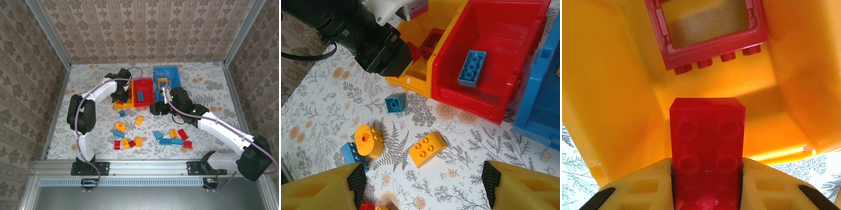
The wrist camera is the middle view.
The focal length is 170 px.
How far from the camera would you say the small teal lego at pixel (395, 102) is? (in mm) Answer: 338 mm
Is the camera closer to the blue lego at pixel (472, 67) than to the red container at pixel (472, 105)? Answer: no
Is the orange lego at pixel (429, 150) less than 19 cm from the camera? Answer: no
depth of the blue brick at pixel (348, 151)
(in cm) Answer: 32.4 cm
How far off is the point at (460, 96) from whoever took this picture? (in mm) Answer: 265 mm
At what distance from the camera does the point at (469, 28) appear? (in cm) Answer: 30.1 cm
